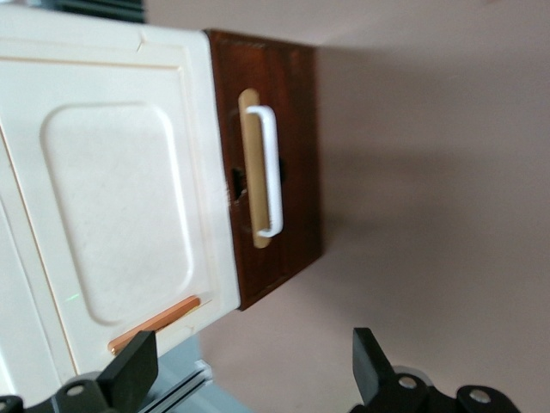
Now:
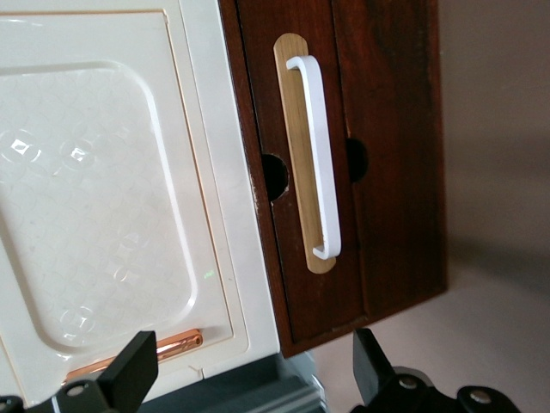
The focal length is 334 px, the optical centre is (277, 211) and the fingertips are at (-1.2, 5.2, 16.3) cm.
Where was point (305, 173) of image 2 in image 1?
[256, 181]
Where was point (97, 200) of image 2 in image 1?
[131, 204]
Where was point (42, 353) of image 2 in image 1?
[91, 328]
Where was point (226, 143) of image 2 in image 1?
[212, 160]
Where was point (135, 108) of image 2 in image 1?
[158, 135]
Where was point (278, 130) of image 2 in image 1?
[240, 152]
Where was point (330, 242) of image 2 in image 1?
[276, 225]
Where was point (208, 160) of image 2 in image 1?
[201, 173]
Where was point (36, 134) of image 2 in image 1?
[93, 154]
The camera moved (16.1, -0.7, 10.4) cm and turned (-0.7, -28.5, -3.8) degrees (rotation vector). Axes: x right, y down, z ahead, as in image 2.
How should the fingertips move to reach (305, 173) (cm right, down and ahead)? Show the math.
In image 1: (256, 181)
Lens distortion: small
Without the rotation = (256, 181) rotated by (0.7, 28.5, 3.8) degrees = (435, 178)
Disparity in x = 435 - 305 = 130 px
Pixels from centre = 435 - 277 = 158 px
Depth = (focal length · move right - pixels from centre · move ahead) / disparity = (334 · 16.1 - 158 · 10.4) / 130 = (5377.4 - 1643.2) / 130 = 3734.2 / 130 = 28.7 cm
Right of the camera = (x - centre x) · depth / focal length = (305 - 277) · 28.7 / 334 = 2.4 cm
Down from the camera = (y - centre y) · depth / focal length = (173 - 211) · 28.7 / 334 = -3.3 cm
From the fingertips = (right, down, depth) - fingertips = (2.4, -3.3, 28.7) - (-1.2, 5.2, 16.3) = (3.6, -8.5, 12.4) cm
Between the fingers? no
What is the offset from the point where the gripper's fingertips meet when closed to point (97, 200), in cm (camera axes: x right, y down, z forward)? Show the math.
In image 1: (131, 204)
Lens distortion: small
Without the rotation = (131, 204) rotated by (0.7, 28.5, 3.8) degrees = (306, 197)
Disparity in x = 306 - 97 = 209 px
Pixels from centre = 306 - 277 = 29 px
Depth = (focal length · move right - pixels from centre · move ahead) / disparity = (334 · 16.1 - 29 · 10.4) / 209 = (5377.4 - 301.6) / 209 = 5075.8 / 209 = 24.3 cm
Right of the camera = (x - centre x) · depth / focal length = (97 - 277) · 24.3 / 334 = -13.1 cm
Down from the camera = (y - centre y) · depth / focal length = (200 - 211) · 24.3 / 334 = -0.8 cm
From the fingertips = (right, down, depth) - fingertips = (-13.1, -0.8, 24.3) - (-1.2, 5.2, 16.3) = (-11.9, -6.0, 8.0) cm
Between the fingers? no
